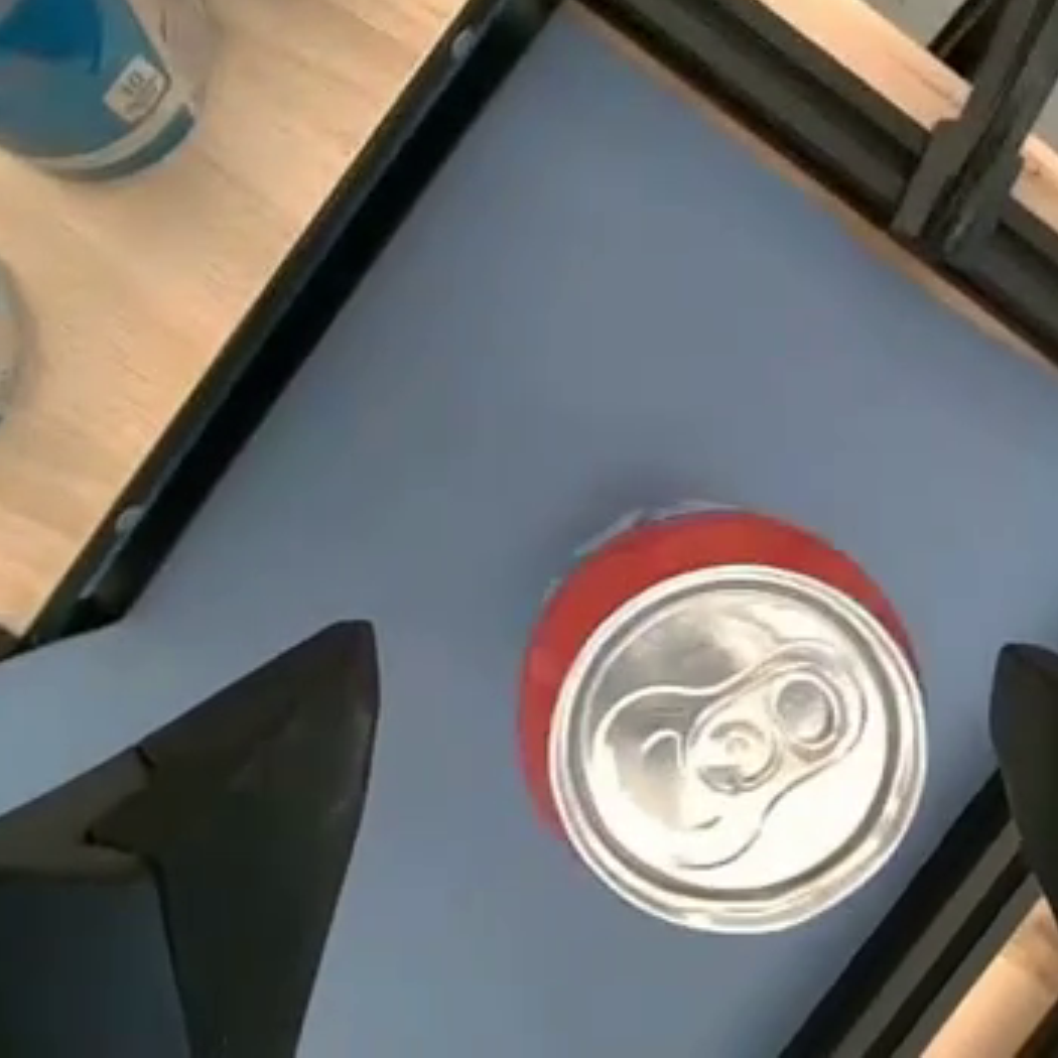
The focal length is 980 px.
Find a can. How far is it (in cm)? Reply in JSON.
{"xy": [723, 730], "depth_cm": 13.5}
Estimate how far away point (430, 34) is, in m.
0.19
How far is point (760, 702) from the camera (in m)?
0.14
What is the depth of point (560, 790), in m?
0.13
